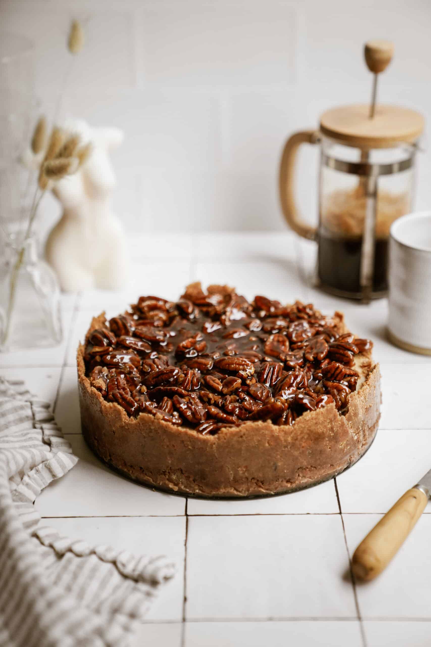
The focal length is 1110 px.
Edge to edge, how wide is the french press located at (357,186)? Roughly 120mm
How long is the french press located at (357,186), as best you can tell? Roughly 231mm
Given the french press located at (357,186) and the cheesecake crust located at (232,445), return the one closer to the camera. The cheesecake crust
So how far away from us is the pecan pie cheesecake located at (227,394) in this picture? Roughly 781mm
